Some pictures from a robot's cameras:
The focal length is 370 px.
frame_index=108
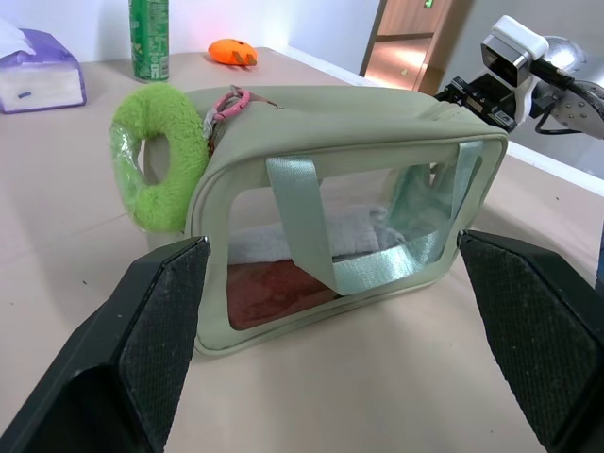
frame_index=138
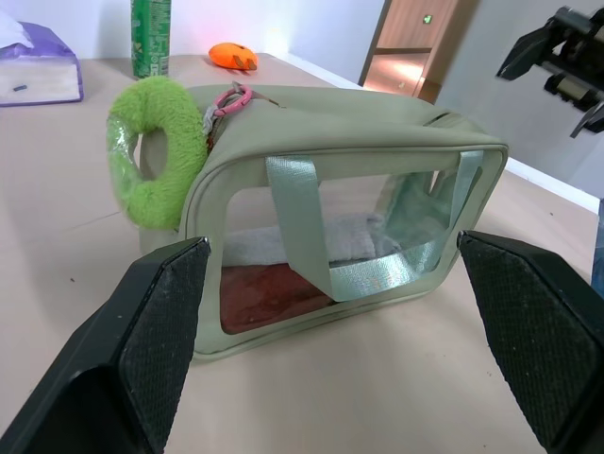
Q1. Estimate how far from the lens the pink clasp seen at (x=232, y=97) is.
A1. about 19.0 centimeters

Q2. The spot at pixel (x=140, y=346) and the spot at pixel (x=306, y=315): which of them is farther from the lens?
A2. the spot at pixel (x=306, y=315)

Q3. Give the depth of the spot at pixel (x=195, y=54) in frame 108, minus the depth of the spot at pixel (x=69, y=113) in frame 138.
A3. 29.2 centimeters

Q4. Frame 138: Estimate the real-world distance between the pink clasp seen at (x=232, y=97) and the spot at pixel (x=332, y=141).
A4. about 5.6 centimeters

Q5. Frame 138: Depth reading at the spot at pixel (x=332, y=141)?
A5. about 18.3 centimeters

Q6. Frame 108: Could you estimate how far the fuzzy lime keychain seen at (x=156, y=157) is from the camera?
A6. about 19.7 centimeters

